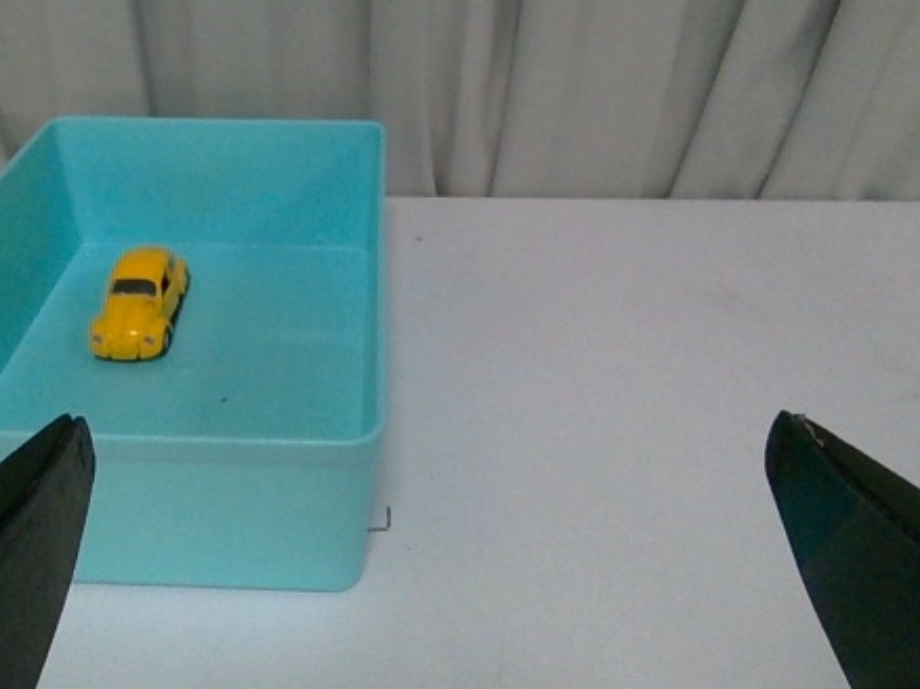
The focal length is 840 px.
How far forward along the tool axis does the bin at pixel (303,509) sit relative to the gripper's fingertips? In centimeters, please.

15.9 centimeters

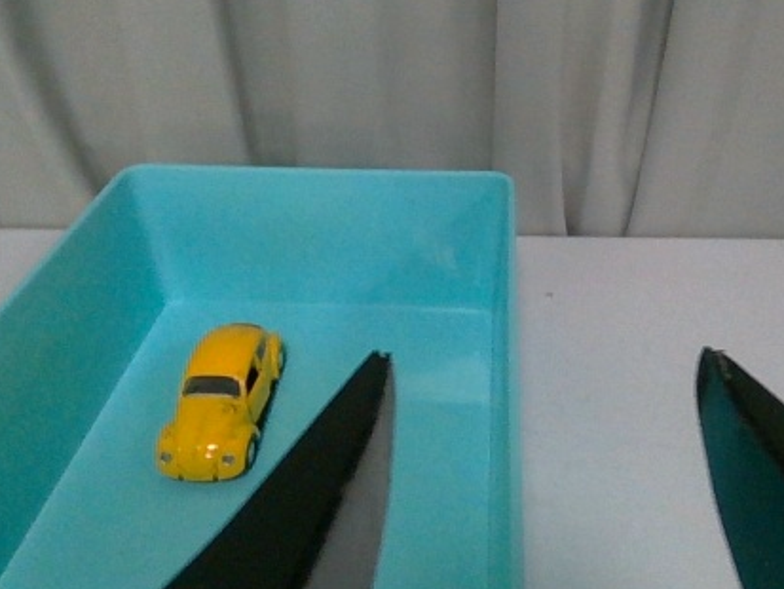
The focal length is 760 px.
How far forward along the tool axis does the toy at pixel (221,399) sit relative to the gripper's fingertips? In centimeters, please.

21.0 centimeters

